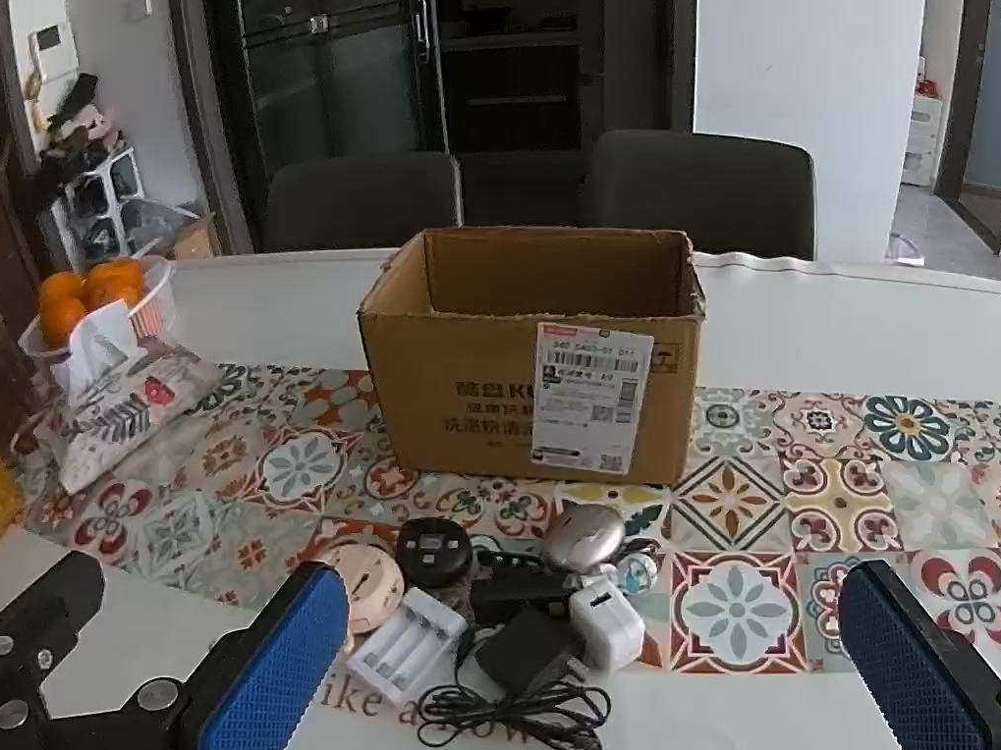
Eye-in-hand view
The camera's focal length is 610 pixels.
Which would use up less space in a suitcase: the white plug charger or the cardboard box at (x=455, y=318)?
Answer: the white plug charger
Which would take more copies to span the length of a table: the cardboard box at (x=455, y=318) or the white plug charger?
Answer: the white plug charger
